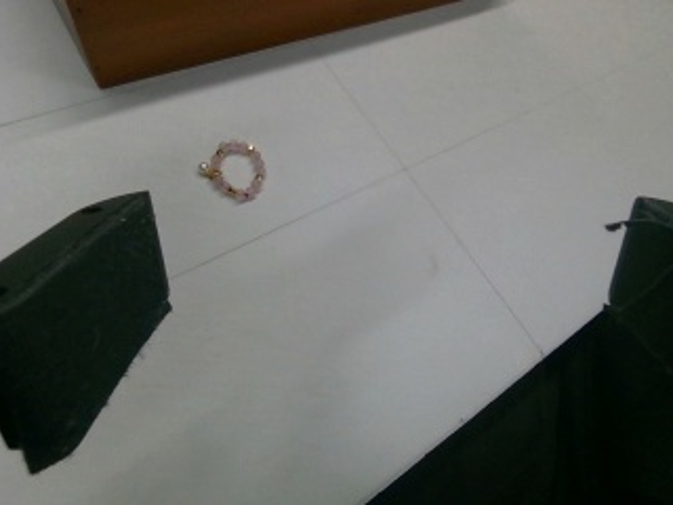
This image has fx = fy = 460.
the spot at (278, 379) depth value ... 169 mm
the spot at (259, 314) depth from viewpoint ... 178 mm
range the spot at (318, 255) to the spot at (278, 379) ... 54 mm
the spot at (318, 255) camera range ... 194 mm
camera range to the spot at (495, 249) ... 213 mm
